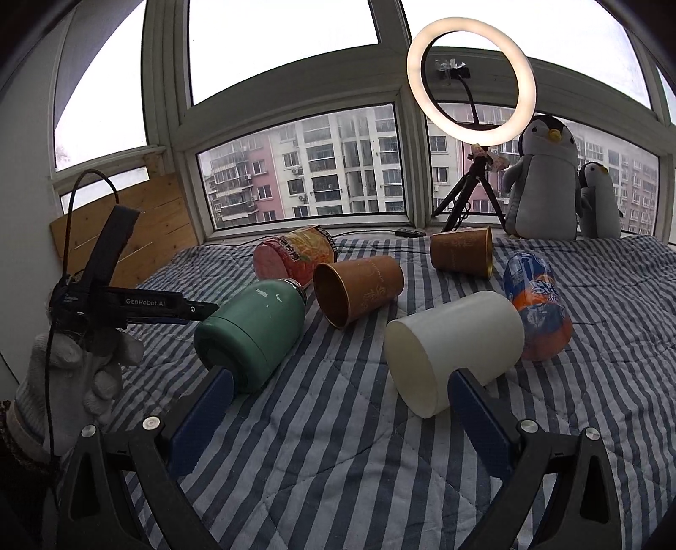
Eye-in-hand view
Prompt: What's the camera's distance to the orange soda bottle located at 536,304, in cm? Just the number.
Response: 17

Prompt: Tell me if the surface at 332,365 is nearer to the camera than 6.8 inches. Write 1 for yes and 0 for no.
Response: 0

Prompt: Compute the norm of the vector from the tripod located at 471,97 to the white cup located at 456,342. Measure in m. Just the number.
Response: 0.45

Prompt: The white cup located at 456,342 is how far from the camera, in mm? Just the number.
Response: 147

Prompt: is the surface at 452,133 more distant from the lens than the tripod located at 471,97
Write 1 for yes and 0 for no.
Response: 1

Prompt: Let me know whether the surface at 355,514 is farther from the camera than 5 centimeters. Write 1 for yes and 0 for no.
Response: 1

